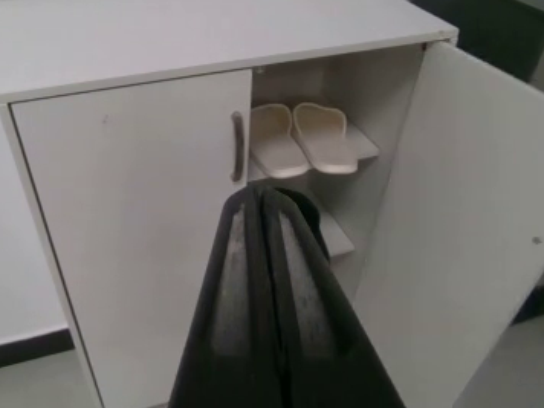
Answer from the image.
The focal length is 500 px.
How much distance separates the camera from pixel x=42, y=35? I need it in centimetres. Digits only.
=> 52.5
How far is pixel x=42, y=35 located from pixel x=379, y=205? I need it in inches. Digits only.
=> 21.6
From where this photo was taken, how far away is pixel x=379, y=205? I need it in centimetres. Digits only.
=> 82.4
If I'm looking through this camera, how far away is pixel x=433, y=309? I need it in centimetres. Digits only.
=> 75.7
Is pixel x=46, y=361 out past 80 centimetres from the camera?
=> Yes.
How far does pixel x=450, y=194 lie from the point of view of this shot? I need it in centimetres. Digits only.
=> 67.6
